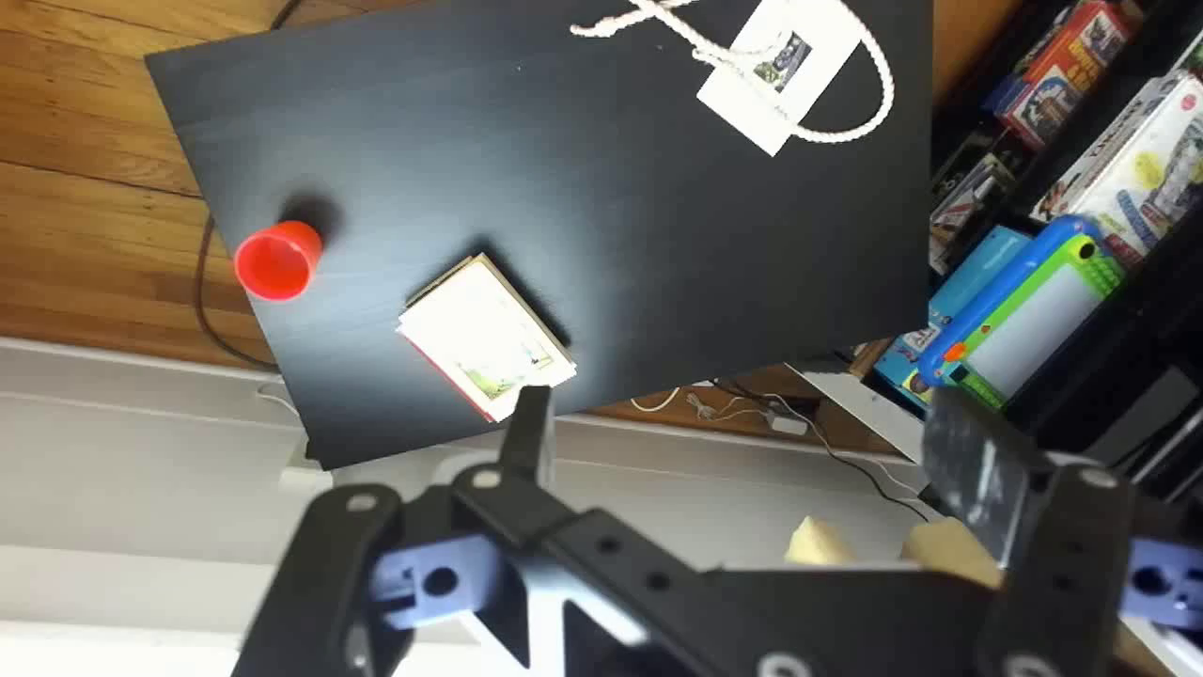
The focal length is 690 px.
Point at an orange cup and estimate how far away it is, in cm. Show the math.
Pixel: (277, 255)
Edge pixels: (238, 278), (321, 247)
Span in the image = sqrt((321 - 238)^2 + (278 - 247)^2) = 89 px
True span ≈ 9.5 cm
Distance = focal length * true span / span in the image = 690 * 9.5 / 89 = 73.7 cm
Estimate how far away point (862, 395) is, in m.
1.263
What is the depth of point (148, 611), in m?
0.865
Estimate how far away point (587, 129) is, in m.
0.836
